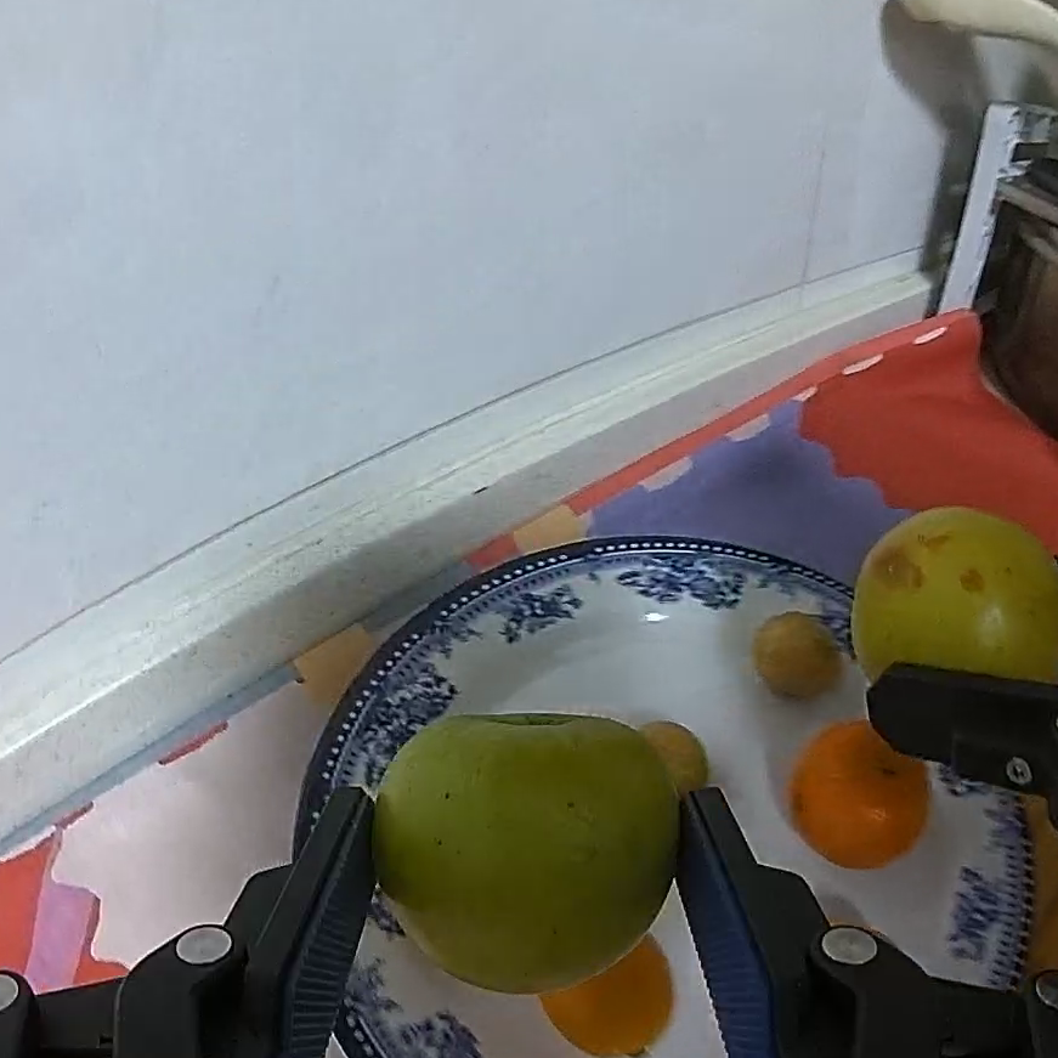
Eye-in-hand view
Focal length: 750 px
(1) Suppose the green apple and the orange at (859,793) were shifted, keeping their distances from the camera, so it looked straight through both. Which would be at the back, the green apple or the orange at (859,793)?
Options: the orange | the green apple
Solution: the orange
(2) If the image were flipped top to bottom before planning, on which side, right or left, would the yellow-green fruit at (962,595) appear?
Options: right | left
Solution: right
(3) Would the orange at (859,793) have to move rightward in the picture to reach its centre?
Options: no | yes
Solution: no
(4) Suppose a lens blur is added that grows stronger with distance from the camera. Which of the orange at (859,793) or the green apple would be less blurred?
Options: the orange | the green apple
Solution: the green apple
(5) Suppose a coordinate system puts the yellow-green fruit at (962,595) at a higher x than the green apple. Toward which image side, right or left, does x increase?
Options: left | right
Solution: right
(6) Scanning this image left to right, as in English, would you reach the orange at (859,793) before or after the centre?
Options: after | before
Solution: after
